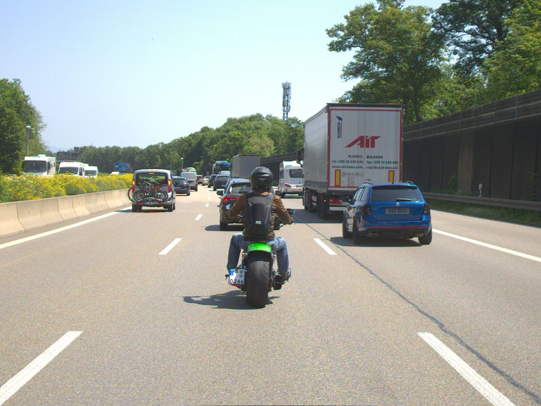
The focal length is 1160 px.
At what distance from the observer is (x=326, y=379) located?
8.79 metres

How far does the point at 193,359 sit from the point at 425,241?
1833cm

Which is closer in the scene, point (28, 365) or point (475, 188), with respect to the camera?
point (28, 365)

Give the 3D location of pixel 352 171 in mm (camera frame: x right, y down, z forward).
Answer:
(2944, -1126, 41341)

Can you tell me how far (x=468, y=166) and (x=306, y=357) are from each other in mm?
52072

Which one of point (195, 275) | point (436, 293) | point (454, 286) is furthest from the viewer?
point (195, 275)

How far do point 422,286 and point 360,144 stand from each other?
2258 centimetres

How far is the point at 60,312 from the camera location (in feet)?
42.7

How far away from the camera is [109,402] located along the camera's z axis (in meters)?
7.92

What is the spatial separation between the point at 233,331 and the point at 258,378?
105 inches

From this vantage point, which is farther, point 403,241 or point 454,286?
point 403,241

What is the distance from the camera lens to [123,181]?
59999 mm

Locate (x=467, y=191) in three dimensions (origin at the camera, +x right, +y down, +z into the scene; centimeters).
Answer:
(967, -55, 5673)

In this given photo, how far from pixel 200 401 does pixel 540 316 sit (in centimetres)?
617

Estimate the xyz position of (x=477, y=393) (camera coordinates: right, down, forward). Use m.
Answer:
(1.51, 1.37, 8.43)

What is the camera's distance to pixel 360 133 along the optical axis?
38848 millimetres

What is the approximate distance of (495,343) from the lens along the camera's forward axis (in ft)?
35.8

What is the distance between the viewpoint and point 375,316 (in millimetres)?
12859

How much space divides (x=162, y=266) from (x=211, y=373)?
10.5 metres

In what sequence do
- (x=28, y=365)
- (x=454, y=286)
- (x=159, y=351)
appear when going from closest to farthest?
(x=28, y=365), (x=159, y=351), (x=454, y=286)

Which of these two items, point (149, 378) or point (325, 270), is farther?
point (325, 270)

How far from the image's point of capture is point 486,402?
8.09 metres

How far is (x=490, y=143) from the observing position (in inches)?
2201
